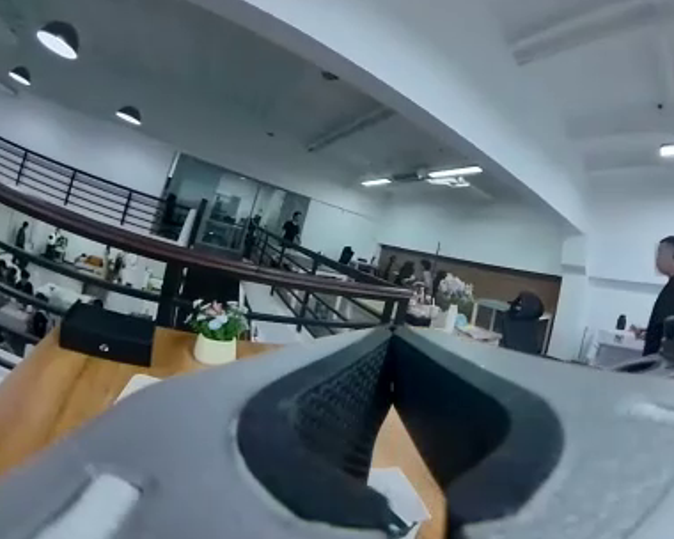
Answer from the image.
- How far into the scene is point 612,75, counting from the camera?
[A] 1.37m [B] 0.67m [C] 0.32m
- A
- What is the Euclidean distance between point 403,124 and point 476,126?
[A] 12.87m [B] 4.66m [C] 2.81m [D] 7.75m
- C
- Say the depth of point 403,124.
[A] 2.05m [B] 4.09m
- B
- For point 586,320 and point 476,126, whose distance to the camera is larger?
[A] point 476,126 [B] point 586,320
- B
